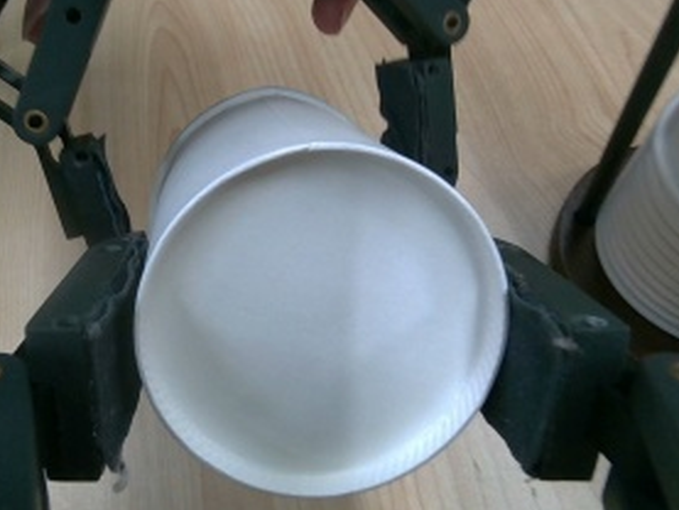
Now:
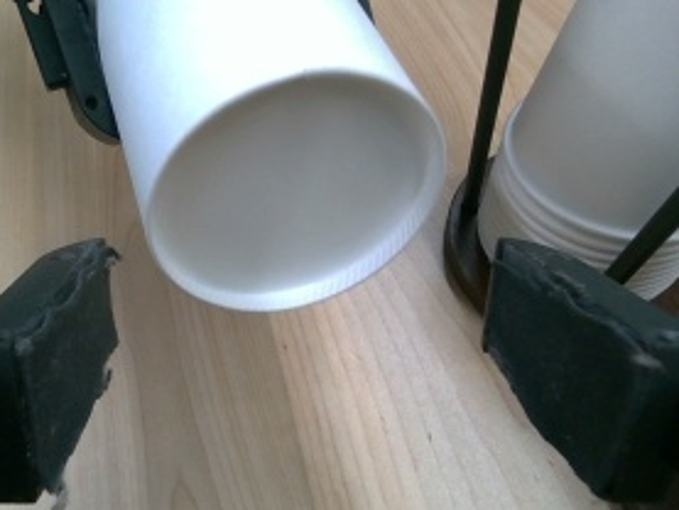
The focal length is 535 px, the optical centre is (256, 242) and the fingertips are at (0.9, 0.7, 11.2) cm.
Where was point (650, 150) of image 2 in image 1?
out of view
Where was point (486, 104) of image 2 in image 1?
[637, 93]
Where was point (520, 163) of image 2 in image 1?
[673, 167]
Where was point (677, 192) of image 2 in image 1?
out of view
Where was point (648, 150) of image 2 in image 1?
out of view
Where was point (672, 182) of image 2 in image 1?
out of view
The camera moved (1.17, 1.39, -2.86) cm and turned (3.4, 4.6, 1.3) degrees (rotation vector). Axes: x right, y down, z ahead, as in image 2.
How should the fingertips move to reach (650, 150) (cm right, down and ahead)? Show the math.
Same point in image 1: out of view, so can't triangulate
Estimated depth ≈ 14.1 cm
Right of the camera = (x − centre x) × depth / focal length = (650 − 256) × 14.1 / 535 = 10.4 cm
Down from the camera = (y − centre y) × depth / focal length = (150 − 242) × 14.1 / 535 = -2.4 cm
Offset = (right, down, depth) − fingertips = (10.4, -2.4, 14.1) − (0.9, 0.7, 11.2) = (9.5, -3.1, 2.9) cm
Would the fingertips close on that exact spot? no
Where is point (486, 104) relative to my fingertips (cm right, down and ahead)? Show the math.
Same point in image 1: (637, 93)
Lens distortion: small
With the camera's turn undone = (637, 93) rotated by (-3.4, -4.6, -1.3) degrees = (568, 126)
Shift in x = 568 − 486 = 82 px
Pixels from centre = 568 − 256 = 312 px
Depth = (focal length × move right − pixels from centre × move ahead) / shift = (535 × 1.17 − 312 × (-2.86)) / 82 = (625.95 − (-892.32)) / 82 = 1518.27 / 82 = 18.5 cm
Right of the camera = (x − centre x) × depth / focal length = (486 − 256) × 18.5 / 535 = 8.0 cm
Down from the camera = (y − centre y) × depth / focal length = (104 − 242) × 18.5 / 535 = -4.8 cm
Offset = (right, down, depth) − fingertips = (8.0, -4.8, 18.5) − (0.9, 0.7, 11.2) = (7.1, -5.5, 7.3) cm
Would the fingertips close on that exact spot? no
